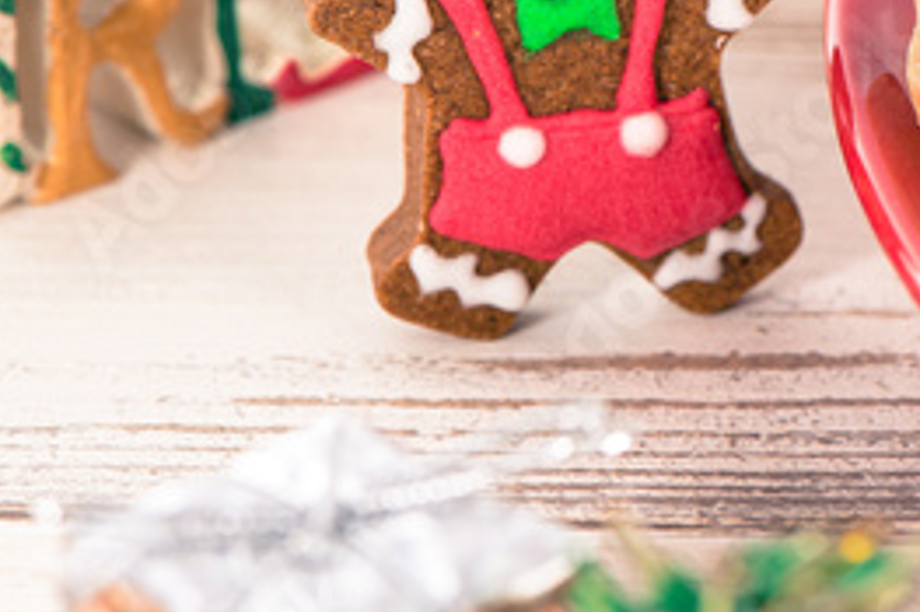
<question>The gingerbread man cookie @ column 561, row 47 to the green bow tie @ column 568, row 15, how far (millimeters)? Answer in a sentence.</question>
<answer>The distance is about 5 mm.</answer>
